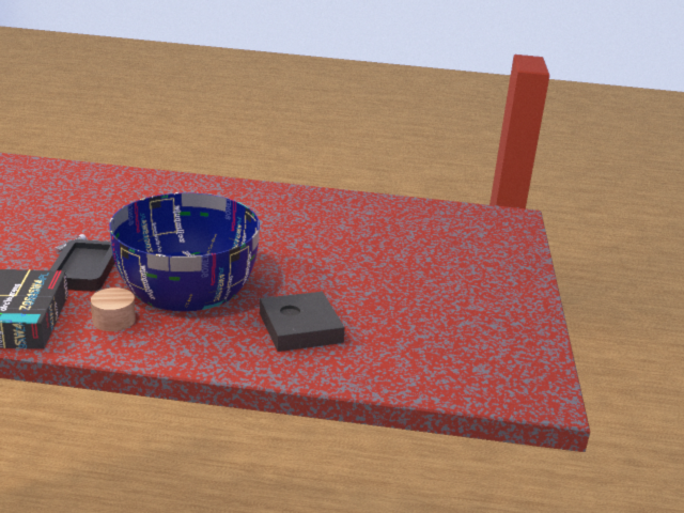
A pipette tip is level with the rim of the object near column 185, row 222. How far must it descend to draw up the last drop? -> Approximately 7.5 centimeters
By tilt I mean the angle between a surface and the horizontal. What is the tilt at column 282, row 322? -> Approximately 1°
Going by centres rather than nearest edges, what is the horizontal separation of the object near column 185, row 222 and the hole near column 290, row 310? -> Approximately 15.6 centimeters
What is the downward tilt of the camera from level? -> Approximately 28°
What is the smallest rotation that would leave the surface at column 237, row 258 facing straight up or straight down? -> Approximately 88°
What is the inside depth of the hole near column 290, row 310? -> Approximately 0.5 centimeters
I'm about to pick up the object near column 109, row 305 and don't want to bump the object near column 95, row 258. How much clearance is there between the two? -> Approximately 4.7 centimeters
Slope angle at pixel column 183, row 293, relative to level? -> Approximately 74°
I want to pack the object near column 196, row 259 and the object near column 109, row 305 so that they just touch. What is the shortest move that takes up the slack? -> Approximately 1.0 centimeters
